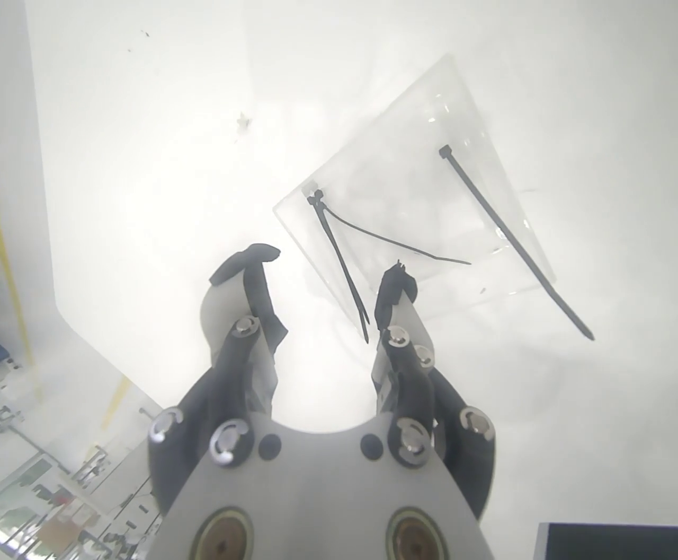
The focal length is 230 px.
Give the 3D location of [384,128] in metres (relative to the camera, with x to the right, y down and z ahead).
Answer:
(0.032, -0.081, 0.129)

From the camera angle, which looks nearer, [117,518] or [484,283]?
[484,283]

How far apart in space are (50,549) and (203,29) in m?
3.353

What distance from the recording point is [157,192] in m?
0.212

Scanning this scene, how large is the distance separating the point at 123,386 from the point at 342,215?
3381 mm

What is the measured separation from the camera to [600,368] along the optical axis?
142 millimetres

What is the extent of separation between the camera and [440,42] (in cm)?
10.7

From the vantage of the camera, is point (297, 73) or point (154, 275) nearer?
point (297, 73)

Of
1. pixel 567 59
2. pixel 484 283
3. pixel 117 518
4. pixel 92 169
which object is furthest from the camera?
pixel 117 518

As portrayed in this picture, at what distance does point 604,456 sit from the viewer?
166 millimetres

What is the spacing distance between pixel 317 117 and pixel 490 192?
10.5 cm

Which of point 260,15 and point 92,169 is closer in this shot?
point 260,15

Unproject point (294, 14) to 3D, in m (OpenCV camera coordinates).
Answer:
(-0.016, -0.135, 0.121)

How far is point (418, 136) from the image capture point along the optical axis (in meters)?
0.125

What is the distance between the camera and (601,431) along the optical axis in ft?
0.520

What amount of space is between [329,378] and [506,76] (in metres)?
0.243

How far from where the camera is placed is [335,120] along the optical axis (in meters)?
0.136

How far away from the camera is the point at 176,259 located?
24.4 centimetres

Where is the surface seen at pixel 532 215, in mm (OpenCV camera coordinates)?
(107, -32, 122)

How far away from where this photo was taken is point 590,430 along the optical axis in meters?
0.161

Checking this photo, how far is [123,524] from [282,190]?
138.36 inches

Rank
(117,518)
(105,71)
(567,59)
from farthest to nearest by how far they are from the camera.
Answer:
(117,518) → (105,71) → (567,59)

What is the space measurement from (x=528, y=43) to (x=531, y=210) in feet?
0.230
